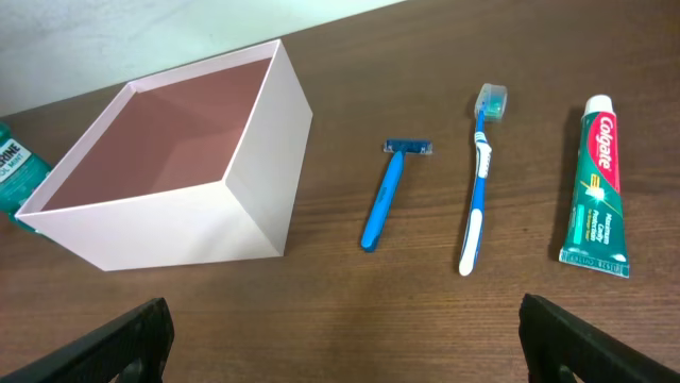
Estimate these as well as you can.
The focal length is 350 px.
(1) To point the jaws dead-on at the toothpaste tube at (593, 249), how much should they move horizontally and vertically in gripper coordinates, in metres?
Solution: right by 0.151 meters, then down by 0.045 meters
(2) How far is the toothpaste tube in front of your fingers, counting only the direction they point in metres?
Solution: 0.099 meters
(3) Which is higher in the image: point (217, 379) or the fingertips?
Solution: the fingertips
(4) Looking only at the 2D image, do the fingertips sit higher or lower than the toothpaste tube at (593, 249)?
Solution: lower
